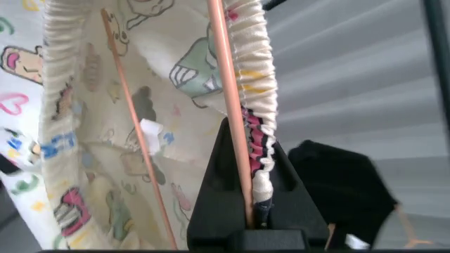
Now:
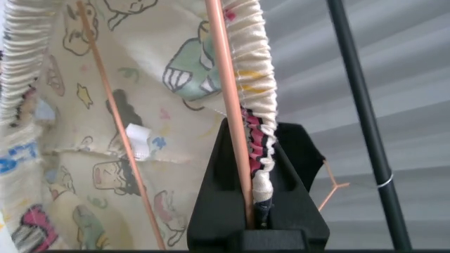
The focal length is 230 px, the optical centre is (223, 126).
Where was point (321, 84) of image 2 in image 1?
[391, 108]
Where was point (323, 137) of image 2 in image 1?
[387, 166]
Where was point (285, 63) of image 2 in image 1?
[350, 81]
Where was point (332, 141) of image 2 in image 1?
[397, 173]
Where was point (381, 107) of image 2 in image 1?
out of view
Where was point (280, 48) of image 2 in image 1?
[346, 64]
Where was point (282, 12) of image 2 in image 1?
[352, 25]
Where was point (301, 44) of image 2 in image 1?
[371, 62]
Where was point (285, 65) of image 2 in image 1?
[349, 82]
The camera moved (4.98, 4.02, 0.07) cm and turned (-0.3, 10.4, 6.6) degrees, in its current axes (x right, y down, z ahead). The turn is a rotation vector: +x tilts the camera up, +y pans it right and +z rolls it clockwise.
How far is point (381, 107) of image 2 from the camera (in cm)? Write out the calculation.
Match in image 1: out of view, so can't triangulate
Depth ≈ 85.5 cm
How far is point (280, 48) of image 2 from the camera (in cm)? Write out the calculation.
Match in image 1: (346, 64)
Lens distortion: small
Corrected for the turn = (346, 64) rotated by (0.3, -10.4, -6.6) degrees = (290, 57)
Shift in x = 290 − 280 = 10 px
Pixels from centre = 290 − 223 = 67 px
Depth = (focal length × move right − pixels from centre × move ahead) / shift = (230 × 4.98 − 67 × 0.07) / 10 = (1145.4 − 4.69) / 10 = 1140.71 / 10 = 114.1 cm
